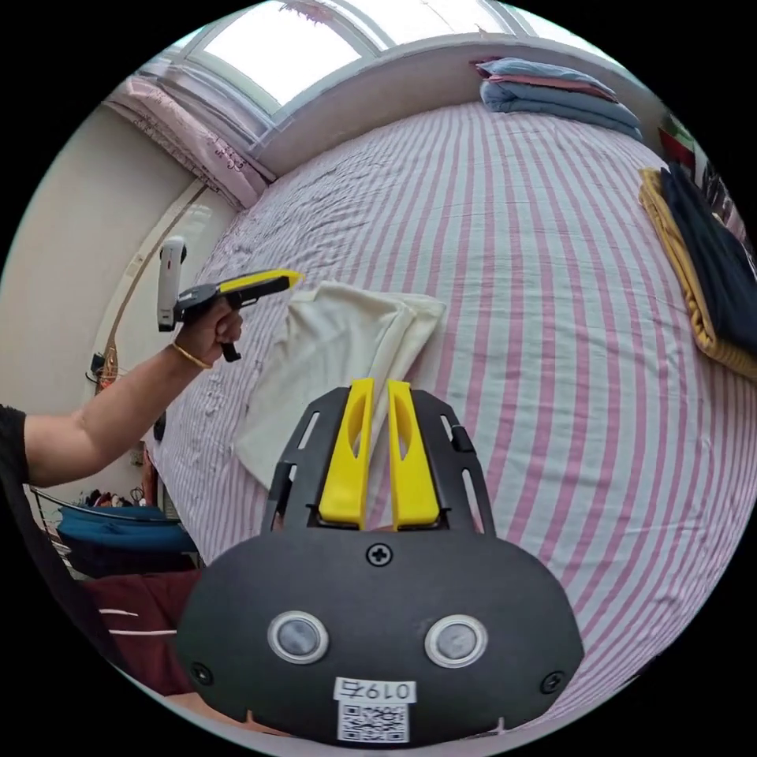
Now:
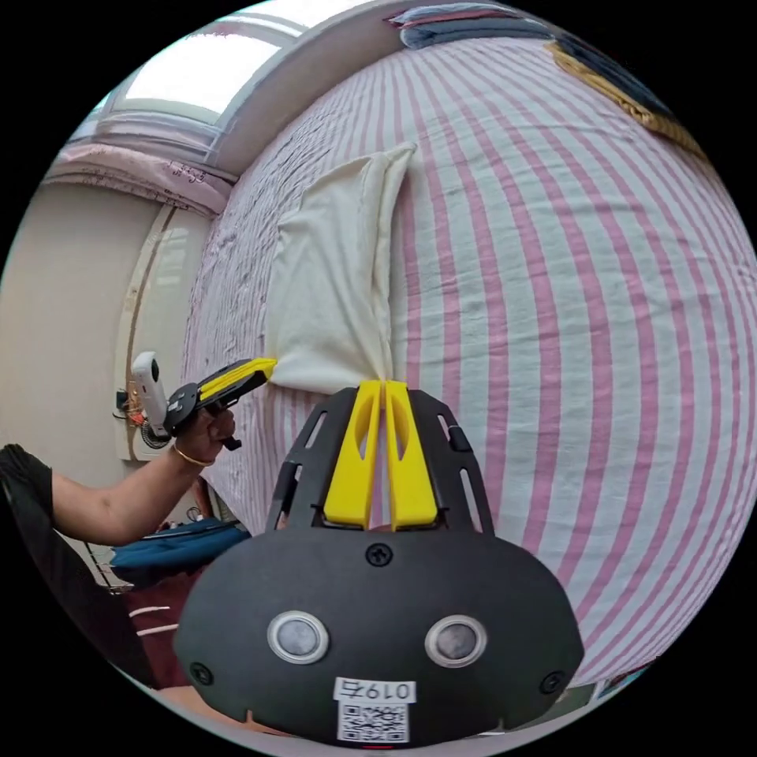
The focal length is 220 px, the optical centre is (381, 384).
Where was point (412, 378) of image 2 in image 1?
hidden
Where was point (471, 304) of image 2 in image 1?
hidden
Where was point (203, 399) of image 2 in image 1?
moved
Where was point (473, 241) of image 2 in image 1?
hidden
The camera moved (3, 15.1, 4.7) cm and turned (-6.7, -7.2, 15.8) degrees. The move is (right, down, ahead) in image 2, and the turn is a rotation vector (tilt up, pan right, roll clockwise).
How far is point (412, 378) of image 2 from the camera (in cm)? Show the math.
Match in image 1: hidden, so can't triangulate
Estimated depth ≈ 18.4 cm
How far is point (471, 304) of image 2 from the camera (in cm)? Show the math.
Match in image 1: hidden, so can't triangulate
Estimated depth ≈ 15.4 cm
